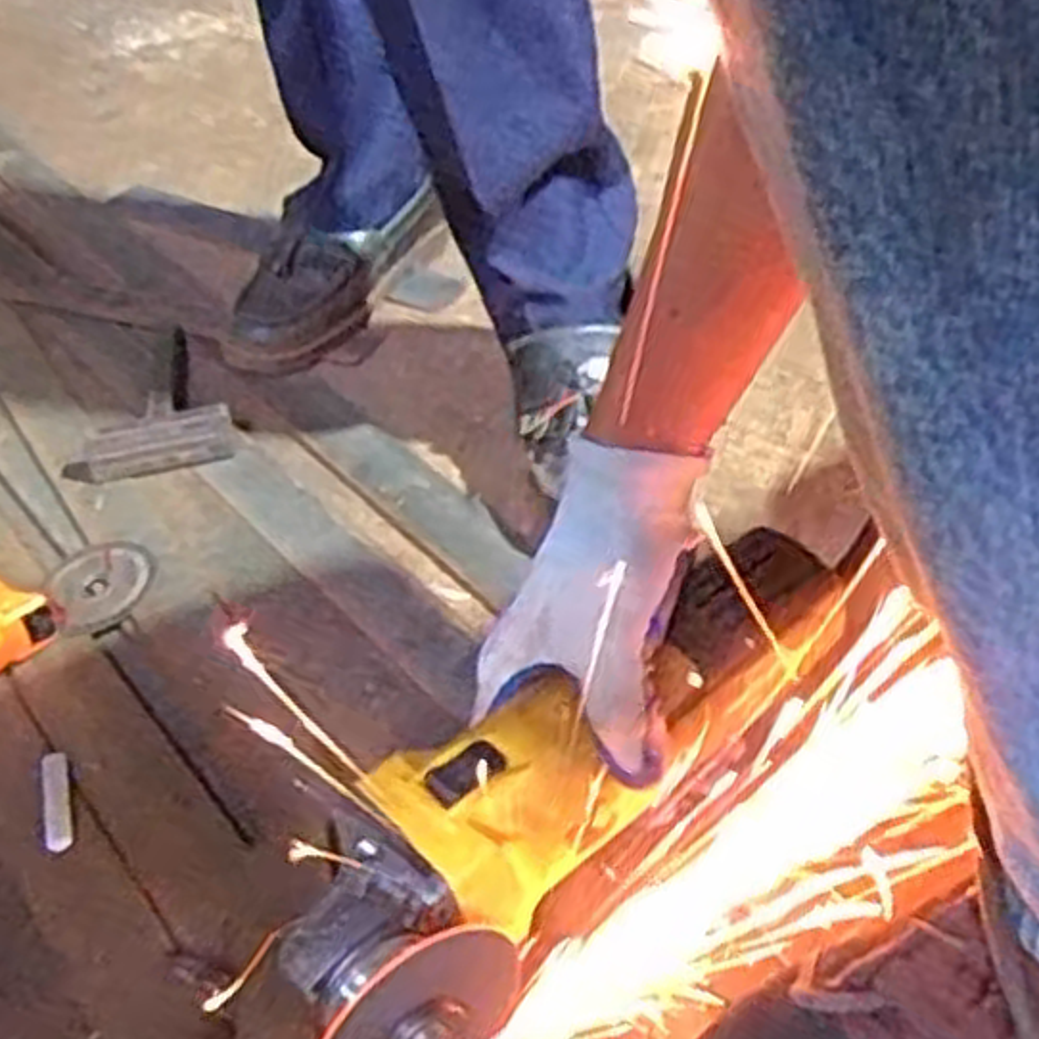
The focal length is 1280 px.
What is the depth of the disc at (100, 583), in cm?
79.3
